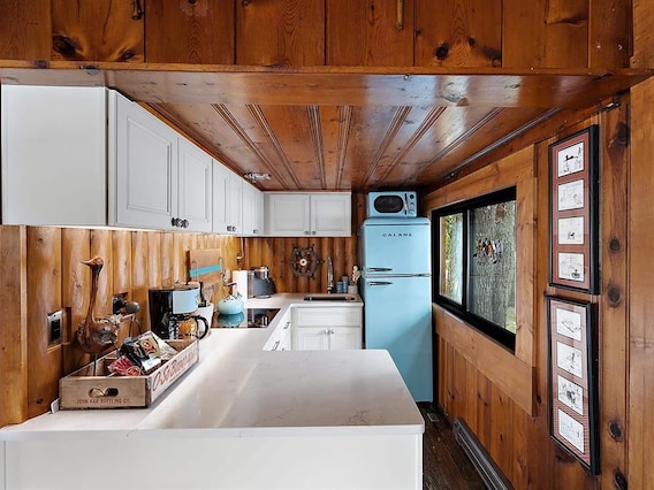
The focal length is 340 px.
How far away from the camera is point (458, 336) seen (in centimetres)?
261

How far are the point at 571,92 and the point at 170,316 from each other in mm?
2075

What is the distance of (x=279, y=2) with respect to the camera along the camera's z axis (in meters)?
1.04

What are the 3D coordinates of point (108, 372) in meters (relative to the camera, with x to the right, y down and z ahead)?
(-0.88, 0.51, 1.42)

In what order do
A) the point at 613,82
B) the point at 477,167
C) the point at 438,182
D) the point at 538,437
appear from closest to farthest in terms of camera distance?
the point at 613,82 < the point at 538,437 < the point at 477,167 < the point at 438,182

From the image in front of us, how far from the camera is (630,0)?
3.36 ft

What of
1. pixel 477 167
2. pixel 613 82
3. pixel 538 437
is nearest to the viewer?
pixel 613 82

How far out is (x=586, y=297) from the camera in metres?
1.28

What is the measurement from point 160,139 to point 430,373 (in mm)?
2911

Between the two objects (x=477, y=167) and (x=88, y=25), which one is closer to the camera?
(x=88, y=25)

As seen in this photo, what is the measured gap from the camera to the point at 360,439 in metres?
1.18

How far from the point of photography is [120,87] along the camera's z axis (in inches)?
44.9

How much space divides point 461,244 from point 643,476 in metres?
2.00

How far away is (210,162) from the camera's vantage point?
2.06 metres

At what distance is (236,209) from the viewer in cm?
265

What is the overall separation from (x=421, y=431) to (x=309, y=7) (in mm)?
1402

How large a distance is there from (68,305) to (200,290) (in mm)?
1047

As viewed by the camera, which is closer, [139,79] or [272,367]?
[139,79]

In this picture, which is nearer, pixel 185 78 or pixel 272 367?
pixel 185 78

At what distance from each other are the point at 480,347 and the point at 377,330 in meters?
1.14

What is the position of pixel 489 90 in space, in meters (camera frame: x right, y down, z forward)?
(0.53, -0.50, 1.09)

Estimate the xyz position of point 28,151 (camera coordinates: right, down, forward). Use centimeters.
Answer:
(-97, -31, 116)

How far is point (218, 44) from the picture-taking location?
104 cm
